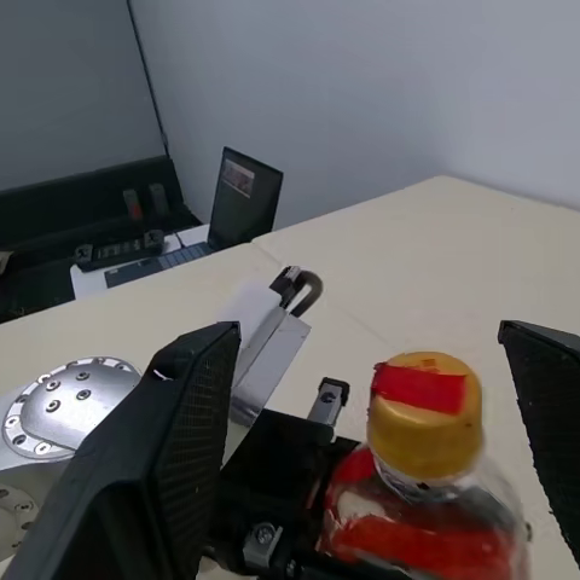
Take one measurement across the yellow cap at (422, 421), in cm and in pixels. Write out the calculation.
Real span: about 2.7 cm
Opposite edges: (367, 421), (481, 421)
Apparent span = 481 - 367 = 114 px
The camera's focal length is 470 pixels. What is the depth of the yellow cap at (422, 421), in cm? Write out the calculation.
Distance from the camera = focal length * real span / apparent span = 470 * 2.7 / 114 = 11.1 cm
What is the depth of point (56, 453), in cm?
17.6
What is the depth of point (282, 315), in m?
0.167
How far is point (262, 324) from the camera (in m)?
0.162
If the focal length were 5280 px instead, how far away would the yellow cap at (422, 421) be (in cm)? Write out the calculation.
Distance from the camera = focal length * real span / apparent span = 5280 * 2.7 / 114 = 125.1 cm
